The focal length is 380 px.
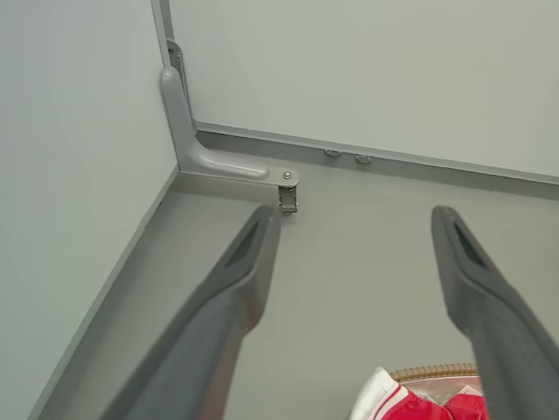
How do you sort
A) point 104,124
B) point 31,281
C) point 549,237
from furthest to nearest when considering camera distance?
point 549,237, point 104,124, point 31,281

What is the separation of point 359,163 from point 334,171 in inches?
2.86

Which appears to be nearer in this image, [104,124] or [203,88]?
[104,124]

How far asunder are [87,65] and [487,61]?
0.612 metres

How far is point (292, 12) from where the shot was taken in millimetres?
660

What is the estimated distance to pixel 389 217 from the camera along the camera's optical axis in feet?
2.544

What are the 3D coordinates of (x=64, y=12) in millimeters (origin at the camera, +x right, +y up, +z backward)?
(-209, 194, -409)

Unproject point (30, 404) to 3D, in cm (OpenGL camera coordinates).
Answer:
(-25.7, -20.2, -42.0)

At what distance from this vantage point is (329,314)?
61.6 centimetres

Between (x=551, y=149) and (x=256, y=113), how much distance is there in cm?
62.4

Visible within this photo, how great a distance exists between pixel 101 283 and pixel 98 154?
0.554 feet

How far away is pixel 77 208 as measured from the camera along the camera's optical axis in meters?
0.473

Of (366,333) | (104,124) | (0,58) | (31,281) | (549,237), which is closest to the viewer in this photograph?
(0,58)

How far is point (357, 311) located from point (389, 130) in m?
0.381

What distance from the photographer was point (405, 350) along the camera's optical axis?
0.565 meters

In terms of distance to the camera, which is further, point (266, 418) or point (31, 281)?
point (266, 418)

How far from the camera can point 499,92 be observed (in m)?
0.659

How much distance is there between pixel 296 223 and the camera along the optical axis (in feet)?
2.510

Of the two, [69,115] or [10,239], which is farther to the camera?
[69,115]

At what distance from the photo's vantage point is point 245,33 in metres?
0.705

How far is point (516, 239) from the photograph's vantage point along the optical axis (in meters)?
0.724

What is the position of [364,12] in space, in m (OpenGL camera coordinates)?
(0.143, 0.333, -0.630)

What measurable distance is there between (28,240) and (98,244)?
0.123 metres
